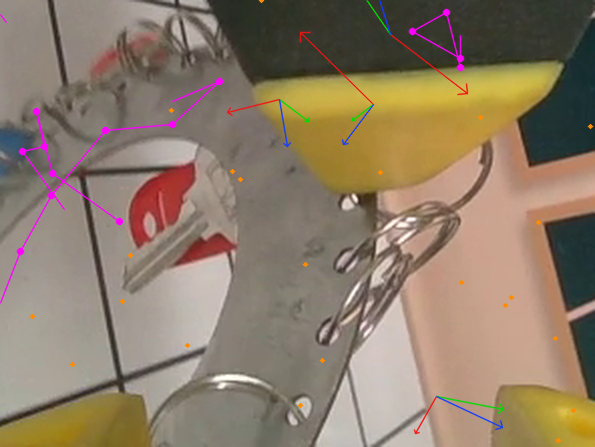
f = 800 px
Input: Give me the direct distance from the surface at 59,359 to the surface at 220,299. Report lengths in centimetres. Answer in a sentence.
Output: The Euclidean distance from the surface at 59,359 to the surface at 220,299 measures 11.6 cm.
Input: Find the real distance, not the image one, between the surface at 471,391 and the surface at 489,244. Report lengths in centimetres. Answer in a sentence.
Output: The segment joining the surface at 471,391 and the surface at 489,244 has a length of 12.0 cm.
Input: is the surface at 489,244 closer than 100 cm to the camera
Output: yes
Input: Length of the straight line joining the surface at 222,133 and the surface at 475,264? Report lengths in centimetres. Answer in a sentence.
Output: A string stretched from the surface at 222,133 to the surface at 475,264 would measure 52.1 cm.
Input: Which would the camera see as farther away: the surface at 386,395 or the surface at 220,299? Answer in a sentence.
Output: Between the surface at 220,299 and the surface at 386,395, the one that lies farther from the camera is the surface at 386,395.
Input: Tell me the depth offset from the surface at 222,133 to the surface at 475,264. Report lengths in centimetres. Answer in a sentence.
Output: Relative to the surface at 222,133, the surface at 475,264 is further back by 49.4 cm.
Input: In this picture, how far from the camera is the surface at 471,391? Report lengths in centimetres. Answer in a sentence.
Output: The surface at 471,391 has a depth from the camera of 65.4 cm.
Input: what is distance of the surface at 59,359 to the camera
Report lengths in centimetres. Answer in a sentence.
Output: In camera coordinates, the surface at 59,359 has a depth of 35.5 cm.
